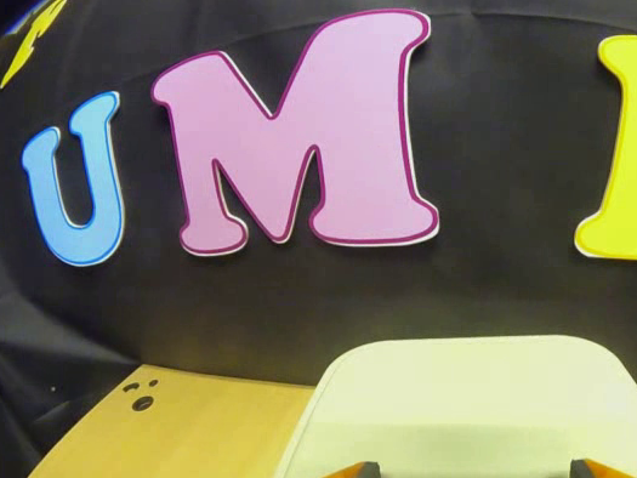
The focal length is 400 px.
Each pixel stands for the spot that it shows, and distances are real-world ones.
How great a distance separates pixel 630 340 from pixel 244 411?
2.209 ft

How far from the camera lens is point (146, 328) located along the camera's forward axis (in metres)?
0.734

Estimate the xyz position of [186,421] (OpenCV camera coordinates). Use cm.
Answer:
(-29.3, 36.7, 66.3)

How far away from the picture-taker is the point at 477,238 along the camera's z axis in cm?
40.8

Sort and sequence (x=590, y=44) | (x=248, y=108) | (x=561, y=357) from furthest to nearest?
(x=248, y=108) → (x=590, y=44) → (x=561, y=357)

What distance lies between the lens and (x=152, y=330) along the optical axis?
0.732 m

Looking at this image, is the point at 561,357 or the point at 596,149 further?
the point at 596,149

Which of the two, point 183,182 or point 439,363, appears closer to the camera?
point 439,363

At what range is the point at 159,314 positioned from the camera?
0.685 meters

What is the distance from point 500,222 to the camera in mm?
389

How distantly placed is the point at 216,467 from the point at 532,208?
628 millimetres

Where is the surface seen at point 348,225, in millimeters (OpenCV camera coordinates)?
(35, -18, 456)

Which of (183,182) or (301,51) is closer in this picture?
(301,51)

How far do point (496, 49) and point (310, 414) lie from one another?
0.392 metres

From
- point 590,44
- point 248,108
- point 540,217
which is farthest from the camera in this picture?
point 248,108

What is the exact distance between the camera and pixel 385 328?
517 mm

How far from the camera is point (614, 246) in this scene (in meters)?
0.343

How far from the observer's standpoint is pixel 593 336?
40.1cm

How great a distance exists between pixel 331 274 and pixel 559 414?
0.361 meters

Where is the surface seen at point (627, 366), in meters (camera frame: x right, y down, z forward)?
(0.436, 0.202, 0.400)

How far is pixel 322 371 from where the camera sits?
0.629 meters

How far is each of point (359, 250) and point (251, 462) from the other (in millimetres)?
415

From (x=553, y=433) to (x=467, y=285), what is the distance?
0.301 m
